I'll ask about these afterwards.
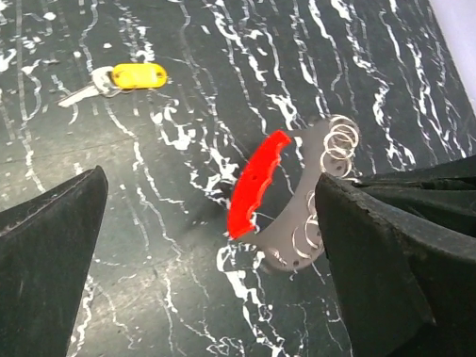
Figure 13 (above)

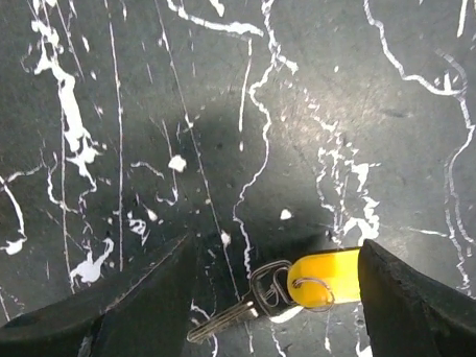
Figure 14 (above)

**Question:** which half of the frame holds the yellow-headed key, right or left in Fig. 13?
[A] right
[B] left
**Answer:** B

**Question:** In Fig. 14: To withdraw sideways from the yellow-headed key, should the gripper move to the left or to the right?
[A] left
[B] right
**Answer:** A

